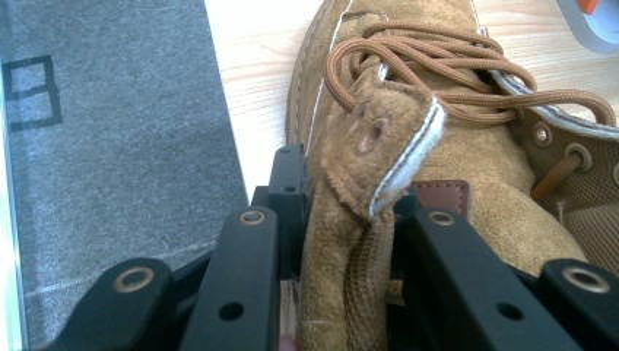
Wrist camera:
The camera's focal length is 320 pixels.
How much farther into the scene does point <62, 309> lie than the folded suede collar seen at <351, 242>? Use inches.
25.4 inches.
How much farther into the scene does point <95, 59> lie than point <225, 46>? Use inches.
24.9 inches.
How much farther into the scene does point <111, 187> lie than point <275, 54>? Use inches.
22.2 inches.
